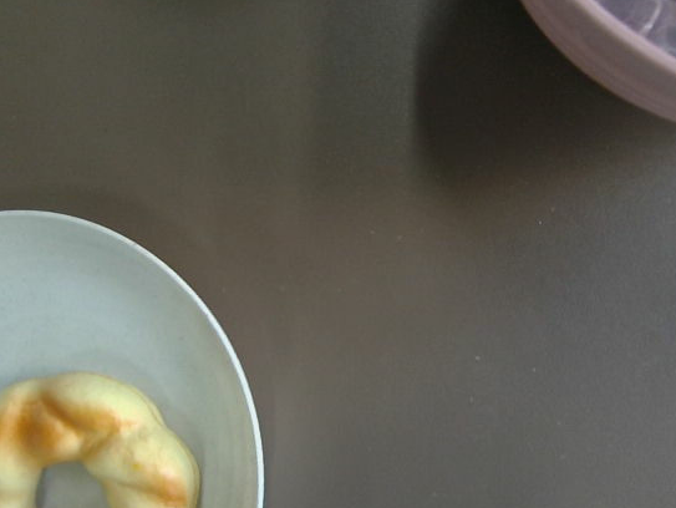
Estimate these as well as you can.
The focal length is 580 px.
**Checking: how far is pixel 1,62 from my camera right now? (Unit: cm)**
Close to 26.2 centimeters.

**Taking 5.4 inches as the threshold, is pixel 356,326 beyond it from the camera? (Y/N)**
Y

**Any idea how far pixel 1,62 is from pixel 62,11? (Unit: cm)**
~3.7 centimeters

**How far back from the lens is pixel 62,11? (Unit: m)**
Roughly 0.259 meters.

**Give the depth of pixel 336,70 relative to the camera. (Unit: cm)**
It's roughly 24.0 centimeters from the lens.

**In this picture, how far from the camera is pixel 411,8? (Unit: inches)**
9.3 inches from the camera.

